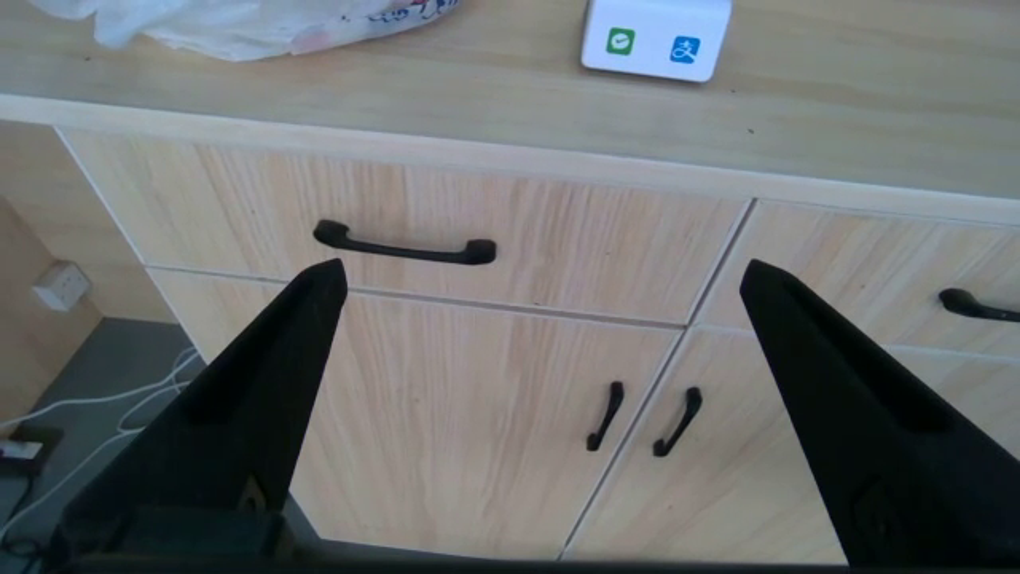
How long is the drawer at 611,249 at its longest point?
The maximum extent of the drawer at 611,249 is roughly 42.9 cm.

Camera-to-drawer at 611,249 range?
The z-distance from the camera to the drawer at 611,249 is 36.8 cm.

